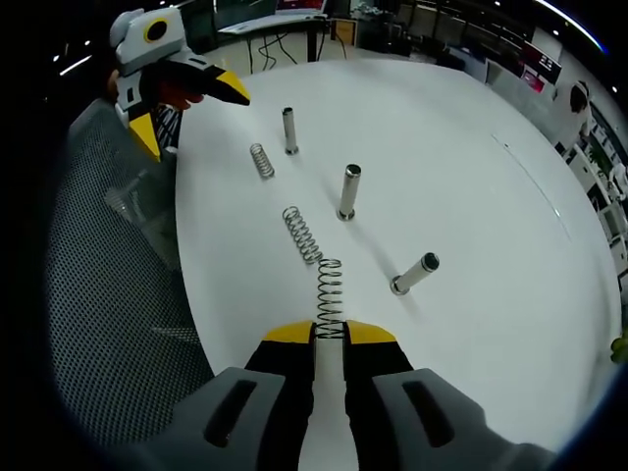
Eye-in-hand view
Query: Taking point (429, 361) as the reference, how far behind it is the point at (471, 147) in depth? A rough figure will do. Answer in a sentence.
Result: Depth-wise, the point at (471, 147) exceeds point (429, 361) by 14 cm.
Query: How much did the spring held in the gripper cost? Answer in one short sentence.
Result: The photo doesn't show what the spring cost.
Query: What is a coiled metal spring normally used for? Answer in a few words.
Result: Storing energy or absorbing shock
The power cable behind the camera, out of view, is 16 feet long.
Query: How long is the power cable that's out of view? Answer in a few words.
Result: 16 feet
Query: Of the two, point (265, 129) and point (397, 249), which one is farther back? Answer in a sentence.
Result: Between point (265, 129) and point (397, 249), the object deeper in the scene is point (265, 129).
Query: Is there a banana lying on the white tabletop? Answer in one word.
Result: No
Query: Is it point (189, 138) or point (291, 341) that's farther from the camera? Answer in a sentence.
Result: Of point (189, 138) and point (291, 341), the one farther from the camera is point (189, 138).
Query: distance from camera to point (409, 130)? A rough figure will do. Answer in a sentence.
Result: The camera sees point (409, 130) at a depth of 27 cm.
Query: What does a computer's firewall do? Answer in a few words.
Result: Blocks unwanted network traffic
